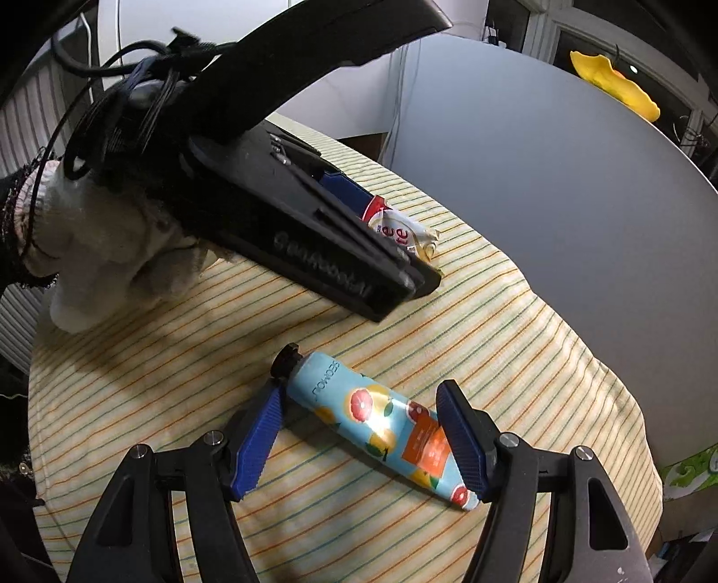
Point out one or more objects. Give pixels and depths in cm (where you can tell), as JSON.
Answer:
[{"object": "towel", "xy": [516, 323], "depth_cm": 15.2}, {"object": "black cap", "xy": [285, 362], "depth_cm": 11.0}, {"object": "sachet", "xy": [404, 233]}]

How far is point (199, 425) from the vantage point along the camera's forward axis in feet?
0.348

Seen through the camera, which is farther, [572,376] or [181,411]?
[572,376]

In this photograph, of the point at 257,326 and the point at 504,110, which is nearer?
the point at 257,326

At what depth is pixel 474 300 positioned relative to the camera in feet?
0.526

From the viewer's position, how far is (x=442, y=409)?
10.2 cm

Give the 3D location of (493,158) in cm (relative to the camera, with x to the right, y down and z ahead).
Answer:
(27.5, -31.0, 46.1)

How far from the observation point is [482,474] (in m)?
0.062

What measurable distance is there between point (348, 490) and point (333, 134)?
68.6cm

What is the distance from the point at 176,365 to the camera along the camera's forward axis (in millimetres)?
123

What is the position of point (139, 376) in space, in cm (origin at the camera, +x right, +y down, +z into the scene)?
(-12.3, 3.7, 11.5)

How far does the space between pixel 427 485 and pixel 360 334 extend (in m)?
0.082

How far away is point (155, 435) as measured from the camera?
0.325 ft

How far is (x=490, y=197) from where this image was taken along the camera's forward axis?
0.514 metres

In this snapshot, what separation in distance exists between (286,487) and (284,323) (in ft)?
0.273

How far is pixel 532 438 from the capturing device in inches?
4.45

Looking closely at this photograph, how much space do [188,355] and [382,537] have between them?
0.130 metres

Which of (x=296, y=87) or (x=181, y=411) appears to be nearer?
(x=296, y=87)
